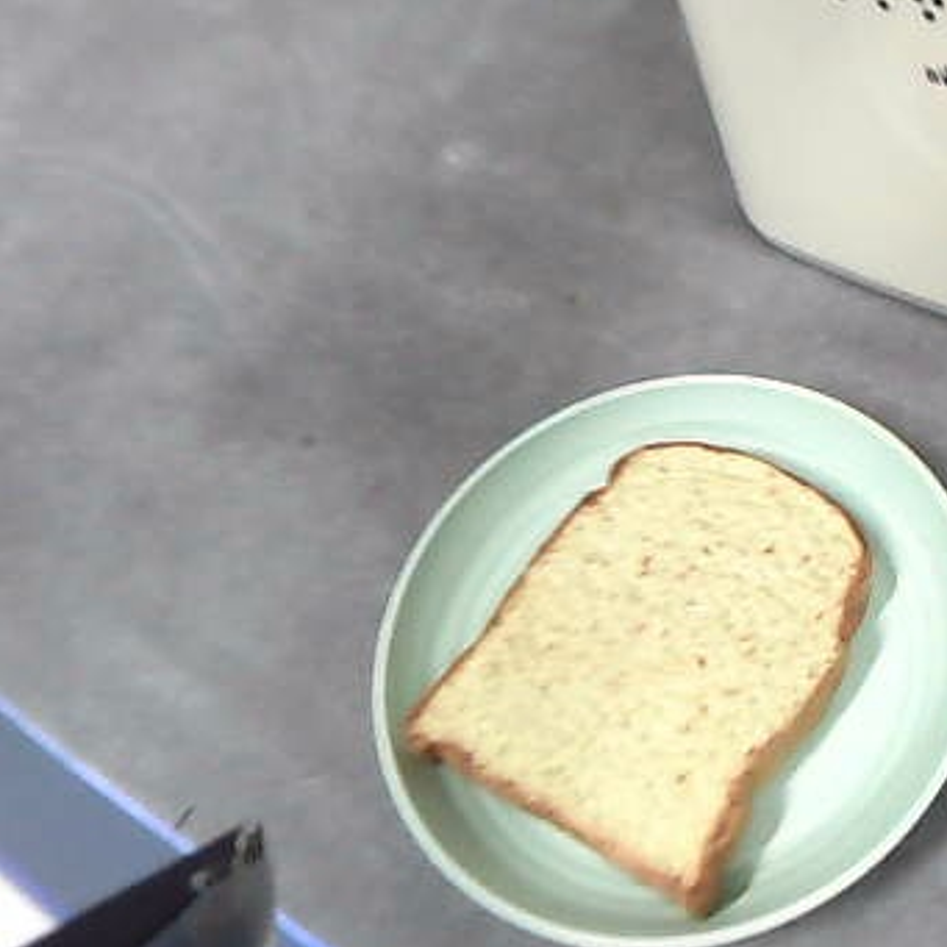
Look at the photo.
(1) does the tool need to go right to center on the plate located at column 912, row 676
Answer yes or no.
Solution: yes
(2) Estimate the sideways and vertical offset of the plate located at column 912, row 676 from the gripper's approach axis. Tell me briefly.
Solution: Shift 85 mm right and 86 mm down.
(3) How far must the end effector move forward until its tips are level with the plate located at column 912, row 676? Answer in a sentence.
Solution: The forward distance from the fingertips along the tool axis to the plate located at column 912, row 676 is 240 mm.
